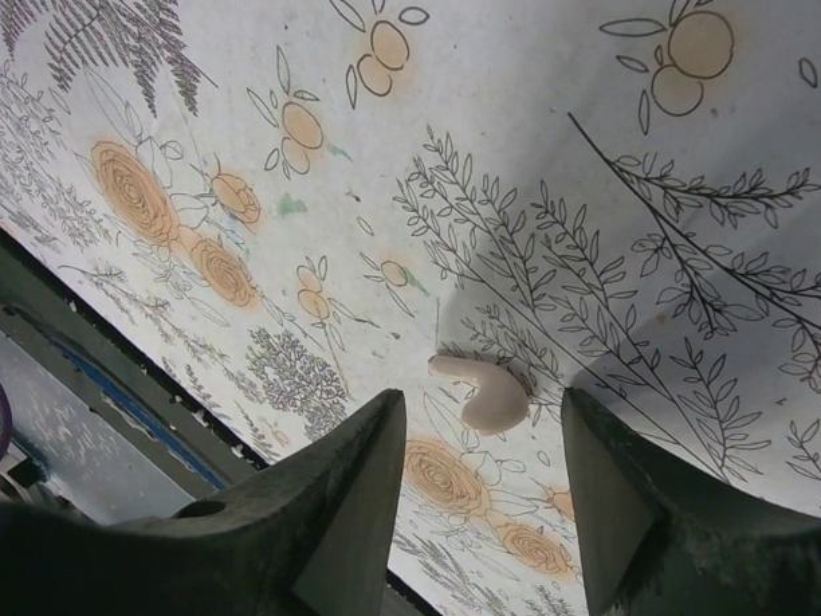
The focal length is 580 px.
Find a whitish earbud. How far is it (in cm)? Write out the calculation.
Location: (495, 409)
Edge pixels: (462, 358), (508, 428)
Size in pixels = sqrt((508 - 462)^2 + (428 - 358)^2) = 84 px
Real size ≈ 2.3 cm
Distance from the camera = focal length * real size / size in pixels = 580 * 2.3 / 84 = 15.9 cm
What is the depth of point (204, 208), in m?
0.185
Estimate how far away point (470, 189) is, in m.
0.128
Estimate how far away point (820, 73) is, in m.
0.084
